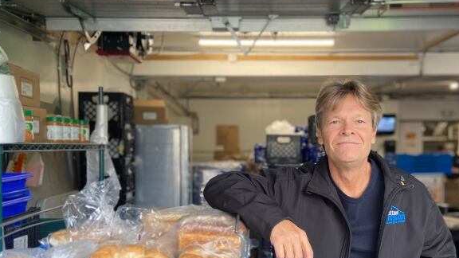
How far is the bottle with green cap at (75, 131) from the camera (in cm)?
298.9
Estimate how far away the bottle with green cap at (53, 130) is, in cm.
273.6
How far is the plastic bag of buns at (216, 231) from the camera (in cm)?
161.2
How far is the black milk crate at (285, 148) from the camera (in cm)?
478.1
